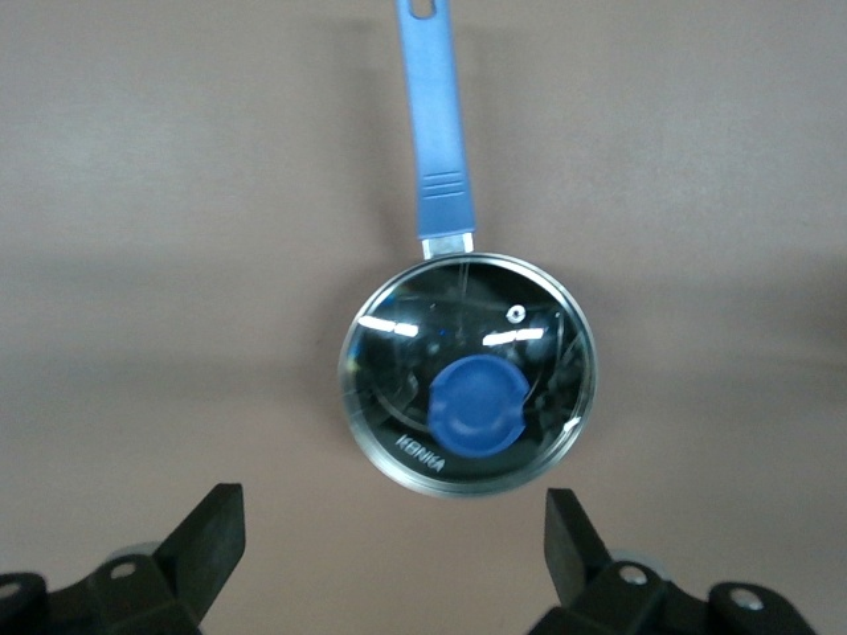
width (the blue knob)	0.054 m
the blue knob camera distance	0.293 m
